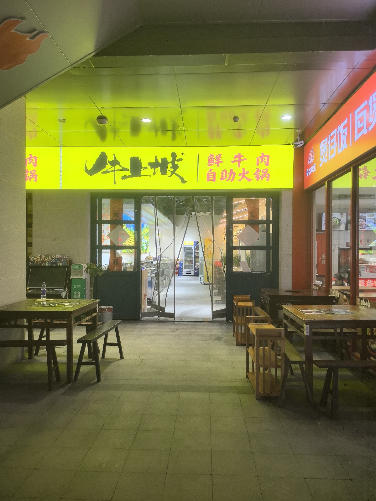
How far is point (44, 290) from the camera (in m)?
5.19
